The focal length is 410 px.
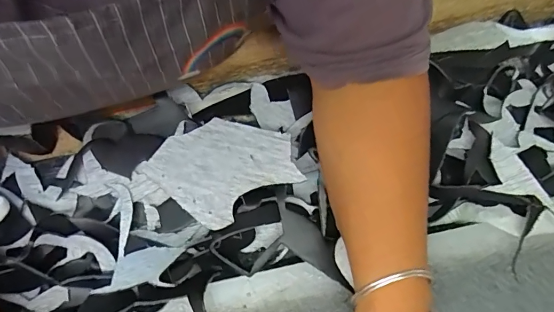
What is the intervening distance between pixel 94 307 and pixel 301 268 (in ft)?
0.558

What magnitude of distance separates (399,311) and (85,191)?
289 mm

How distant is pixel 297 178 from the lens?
354 mm

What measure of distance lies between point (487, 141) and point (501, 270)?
0.370 feet

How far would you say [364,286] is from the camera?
0.306 m

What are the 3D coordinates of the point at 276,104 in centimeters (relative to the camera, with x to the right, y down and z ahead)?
(0.0, -5.1, 40.8)

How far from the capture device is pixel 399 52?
0.298 metres

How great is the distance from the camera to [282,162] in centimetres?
36.2

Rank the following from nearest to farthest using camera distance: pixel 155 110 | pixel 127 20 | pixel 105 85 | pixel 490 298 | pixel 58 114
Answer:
pixel 127 20, pixel 105 85, pixel 58 114, pixel 490 298, pixel 155 110

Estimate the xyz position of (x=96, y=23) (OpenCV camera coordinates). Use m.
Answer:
(-0.091, -0.067, 0.207)

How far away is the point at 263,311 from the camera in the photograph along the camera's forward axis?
342 millimetres

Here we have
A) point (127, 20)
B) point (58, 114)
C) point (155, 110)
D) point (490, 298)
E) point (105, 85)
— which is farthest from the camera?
point (155, 110)

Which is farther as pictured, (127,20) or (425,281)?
(425,281)

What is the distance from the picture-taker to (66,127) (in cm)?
39.4

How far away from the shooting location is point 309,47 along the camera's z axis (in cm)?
30.2

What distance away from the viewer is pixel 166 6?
0.738 ft

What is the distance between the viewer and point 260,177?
1.180ft

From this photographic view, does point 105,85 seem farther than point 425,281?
No

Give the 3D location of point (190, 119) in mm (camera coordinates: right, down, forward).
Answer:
(-82, -35, 389)

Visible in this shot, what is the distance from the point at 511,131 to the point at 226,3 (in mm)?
295

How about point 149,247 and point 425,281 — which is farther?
point 149,247

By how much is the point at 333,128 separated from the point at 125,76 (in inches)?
6.51

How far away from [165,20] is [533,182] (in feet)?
1.076
